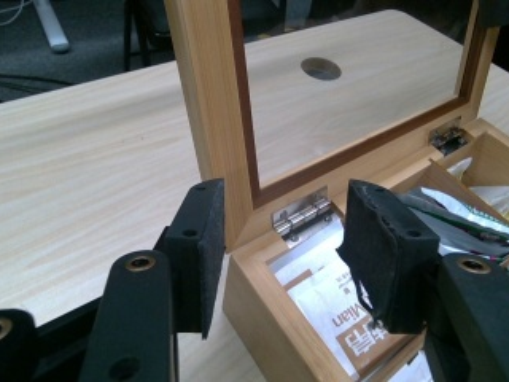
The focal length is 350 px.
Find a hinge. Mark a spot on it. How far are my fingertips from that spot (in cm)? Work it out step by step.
Where the fingertips would meet: pixel (287, 213), depth: about 11.4 cm
Hinge: pixel (301, 218), depth: about 18.3 cm
Forward = object depth - fingertip depth = 18.3 - 11.4 = 6.9 cm
Right of the fingertips: about 1.3 cm
Down from the fingertips: about 0.7 cm
Total distance = sqrt(forward^2 + right^2 + down^2) = sqrt(6.9^2 + 1.3^2 + 0.7^2) = 7.1 cm
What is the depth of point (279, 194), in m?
0.173
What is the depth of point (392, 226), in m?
0.065
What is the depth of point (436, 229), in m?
0.185
